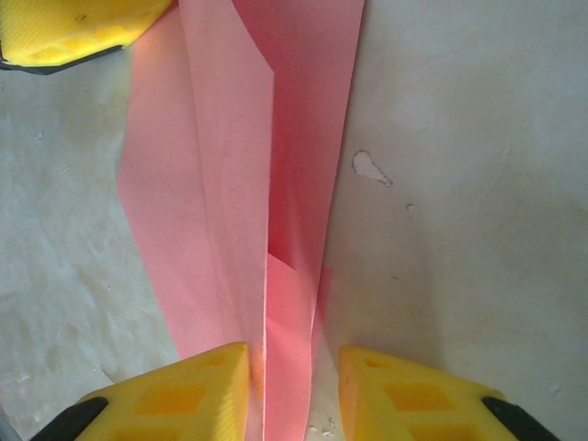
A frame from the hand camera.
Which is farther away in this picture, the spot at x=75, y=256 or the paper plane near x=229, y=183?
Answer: spot at x=75, y=256
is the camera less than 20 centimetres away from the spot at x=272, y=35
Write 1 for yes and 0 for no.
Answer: 1
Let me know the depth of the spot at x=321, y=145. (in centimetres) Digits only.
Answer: 9.5
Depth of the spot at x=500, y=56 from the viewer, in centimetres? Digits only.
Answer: 7.3
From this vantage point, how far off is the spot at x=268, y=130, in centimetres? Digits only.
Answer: 10.3
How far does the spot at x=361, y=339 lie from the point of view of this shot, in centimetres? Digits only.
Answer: 9.1
